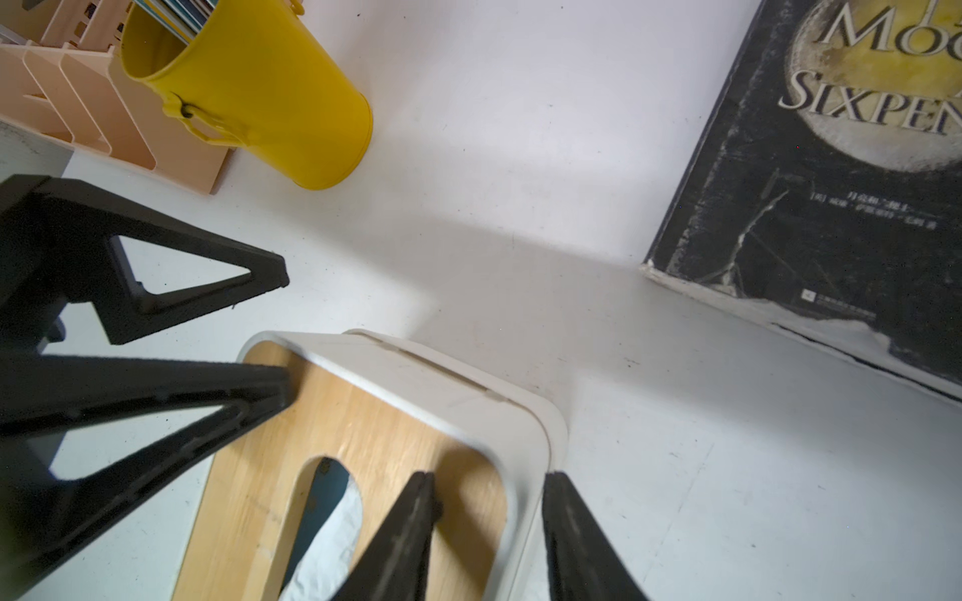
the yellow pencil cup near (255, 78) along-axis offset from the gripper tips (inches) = 6.5
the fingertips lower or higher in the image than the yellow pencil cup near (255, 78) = lower
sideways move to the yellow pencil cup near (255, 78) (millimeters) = left: 136
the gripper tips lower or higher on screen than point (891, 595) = higher
